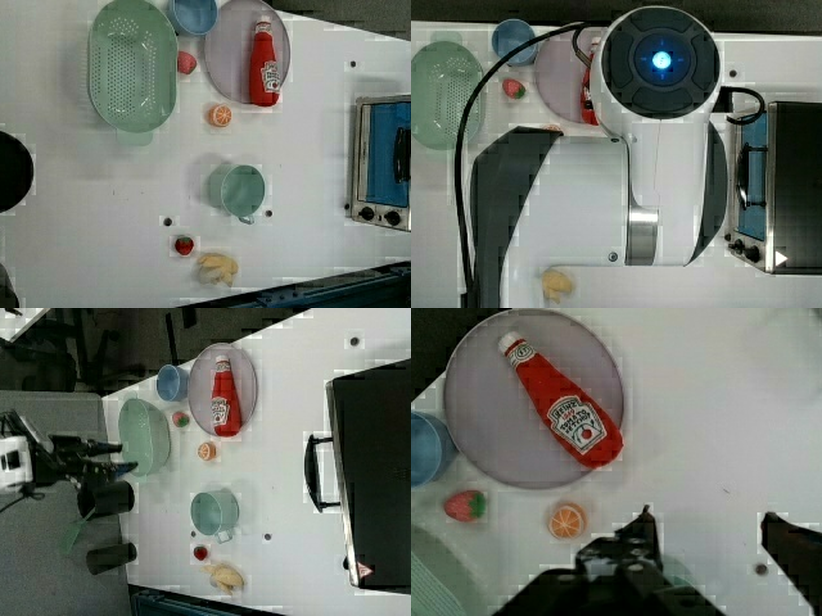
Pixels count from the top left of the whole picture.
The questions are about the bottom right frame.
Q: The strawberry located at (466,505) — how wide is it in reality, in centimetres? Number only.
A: 5.3
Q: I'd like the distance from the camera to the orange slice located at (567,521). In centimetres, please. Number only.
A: 56.0
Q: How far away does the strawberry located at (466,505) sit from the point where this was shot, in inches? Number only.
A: 21.5
